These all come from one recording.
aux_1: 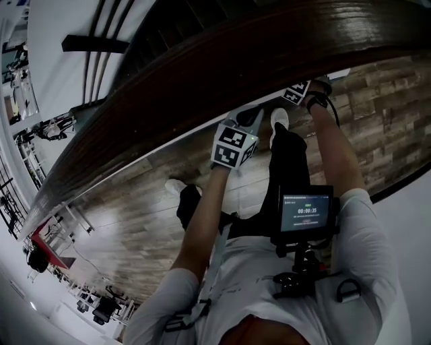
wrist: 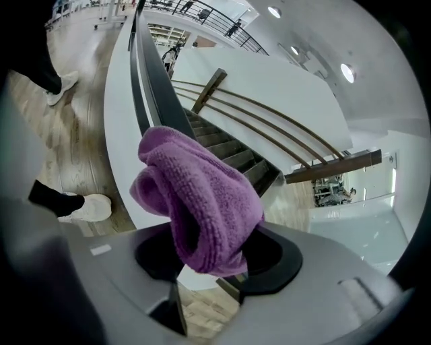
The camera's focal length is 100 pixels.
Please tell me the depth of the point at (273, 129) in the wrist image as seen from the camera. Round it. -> 4 ft
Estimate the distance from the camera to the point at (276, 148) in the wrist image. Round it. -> 4 ft
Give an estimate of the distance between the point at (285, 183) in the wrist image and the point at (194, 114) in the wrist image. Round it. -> 7 ft
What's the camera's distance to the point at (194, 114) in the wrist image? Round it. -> 6 ft
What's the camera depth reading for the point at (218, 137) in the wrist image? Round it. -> 5 ft
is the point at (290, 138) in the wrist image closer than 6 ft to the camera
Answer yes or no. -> Yes
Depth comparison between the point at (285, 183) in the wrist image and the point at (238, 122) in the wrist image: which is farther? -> The point at (238, 122) in the wrist image
